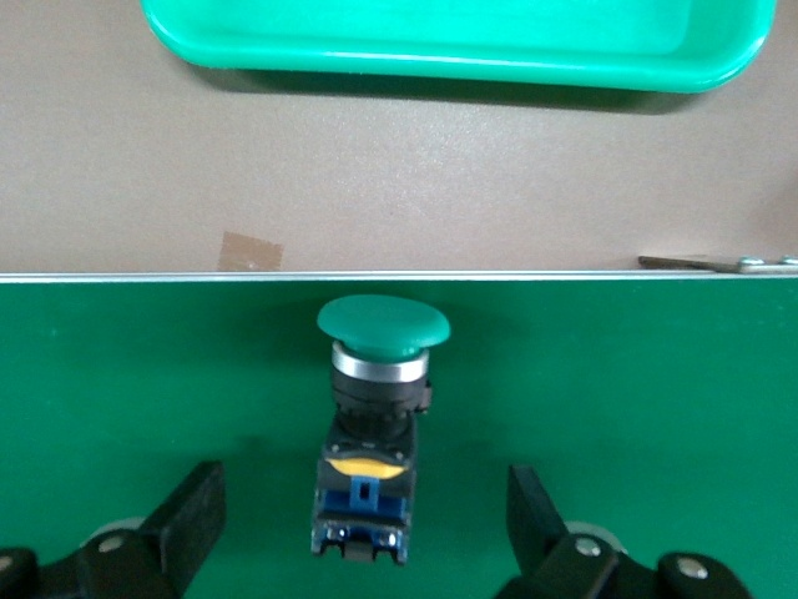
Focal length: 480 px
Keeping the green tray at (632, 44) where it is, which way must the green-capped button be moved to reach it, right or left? Right
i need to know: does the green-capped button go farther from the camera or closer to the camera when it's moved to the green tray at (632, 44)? Farther
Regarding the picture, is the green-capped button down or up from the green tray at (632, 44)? Down
